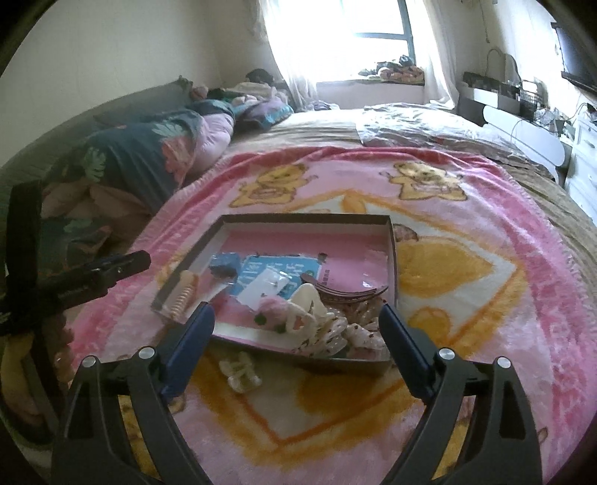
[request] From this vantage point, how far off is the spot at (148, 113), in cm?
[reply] Approx. 123.6 centimeters
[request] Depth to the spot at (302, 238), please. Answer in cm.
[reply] Approx. 37.3 centimeters
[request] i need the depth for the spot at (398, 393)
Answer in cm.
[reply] Approx. 17.0 centimeters
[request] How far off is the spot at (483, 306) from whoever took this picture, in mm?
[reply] Approx. 208 millimeters
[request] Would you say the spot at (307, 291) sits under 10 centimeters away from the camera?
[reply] No
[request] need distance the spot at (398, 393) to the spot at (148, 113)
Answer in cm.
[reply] Approx. 196.0 centimeters
